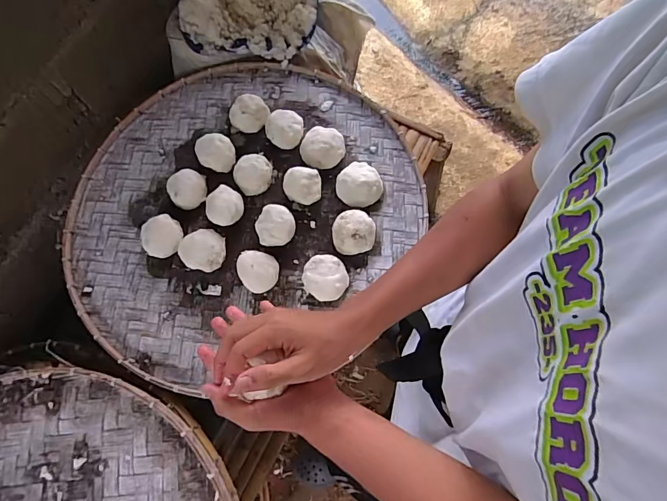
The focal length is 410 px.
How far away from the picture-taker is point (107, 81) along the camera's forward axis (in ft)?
2.872

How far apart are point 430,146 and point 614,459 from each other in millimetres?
999

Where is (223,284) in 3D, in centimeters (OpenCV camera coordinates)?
(-21.1, 6.5, 78.7)

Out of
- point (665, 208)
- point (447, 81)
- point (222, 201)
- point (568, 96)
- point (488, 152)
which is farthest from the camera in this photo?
point (447, 81)

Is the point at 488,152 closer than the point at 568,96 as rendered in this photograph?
No

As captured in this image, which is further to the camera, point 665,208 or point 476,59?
point 476,59

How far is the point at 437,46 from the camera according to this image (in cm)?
172.0

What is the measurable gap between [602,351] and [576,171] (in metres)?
0.143

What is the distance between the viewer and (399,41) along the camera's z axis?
69.75 inches

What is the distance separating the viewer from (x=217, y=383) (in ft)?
1.388

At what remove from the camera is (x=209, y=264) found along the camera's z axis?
0.769 metres

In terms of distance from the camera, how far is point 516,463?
0.269 m

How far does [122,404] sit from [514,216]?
0.691 m

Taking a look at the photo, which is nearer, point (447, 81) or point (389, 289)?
point (389, 289)

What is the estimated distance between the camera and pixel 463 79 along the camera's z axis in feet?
5.550

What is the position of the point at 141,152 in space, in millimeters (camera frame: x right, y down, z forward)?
(-411, -211, 878)

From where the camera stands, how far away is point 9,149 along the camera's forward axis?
2.464 feet

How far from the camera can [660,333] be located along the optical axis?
0.185 meters

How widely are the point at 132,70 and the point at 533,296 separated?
955mm

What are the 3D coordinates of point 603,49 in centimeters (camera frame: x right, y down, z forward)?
(19.7, -14.6, 29.8)

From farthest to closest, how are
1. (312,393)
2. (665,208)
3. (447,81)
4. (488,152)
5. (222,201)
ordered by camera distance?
(447,81)
(488,152)
(222,201)
(312,393)
(665,208)

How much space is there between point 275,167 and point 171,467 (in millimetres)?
576

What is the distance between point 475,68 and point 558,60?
150.7 centimetres
